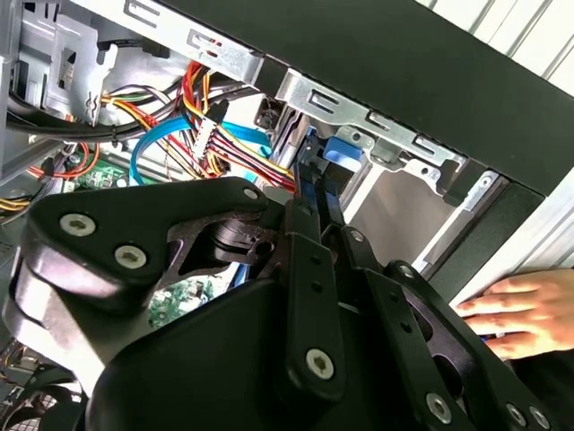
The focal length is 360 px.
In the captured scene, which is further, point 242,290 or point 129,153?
point 129,153

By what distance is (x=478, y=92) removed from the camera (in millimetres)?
128

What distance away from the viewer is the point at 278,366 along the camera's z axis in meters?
0.066

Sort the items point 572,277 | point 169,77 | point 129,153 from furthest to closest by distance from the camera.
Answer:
1. point 572,277
2. point 129,153
3. point 169,77

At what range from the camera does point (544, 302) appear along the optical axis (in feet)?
1.221

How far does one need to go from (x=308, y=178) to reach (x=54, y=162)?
0.219 meters

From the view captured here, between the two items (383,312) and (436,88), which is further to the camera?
(436,88)

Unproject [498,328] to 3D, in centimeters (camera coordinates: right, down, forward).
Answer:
(22.9, 12.3, 37.9)

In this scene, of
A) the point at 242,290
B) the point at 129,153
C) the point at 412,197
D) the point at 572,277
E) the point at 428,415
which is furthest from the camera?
the point at 572,277

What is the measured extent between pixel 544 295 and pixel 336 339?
40.6 centimetres

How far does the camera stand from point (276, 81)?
0.424 ft

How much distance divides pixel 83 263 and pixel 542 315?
445 mm

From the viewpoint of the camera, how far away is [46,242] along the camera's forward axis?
64 mm

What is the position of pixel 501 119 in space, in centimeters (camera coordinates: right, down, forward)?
(8.1, -3.5, 13.2)

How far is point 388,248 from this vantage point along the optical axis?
24.3 cm

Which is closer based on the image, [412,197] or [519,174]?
[519,174]

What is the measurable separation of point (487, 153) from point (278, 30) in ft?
0.304

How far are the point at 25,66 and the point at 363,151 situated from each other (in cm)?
27.1

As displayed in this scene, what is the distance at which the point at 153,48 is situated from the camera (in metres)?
0.269

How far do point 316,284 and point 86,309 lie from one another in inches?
1.94

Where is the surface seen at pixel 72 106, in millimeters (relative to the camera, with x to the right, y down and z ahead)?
(-143, -72, 236)

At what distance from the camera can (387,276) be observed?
0.119m

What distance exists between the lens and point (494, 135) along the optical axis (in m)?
0.135
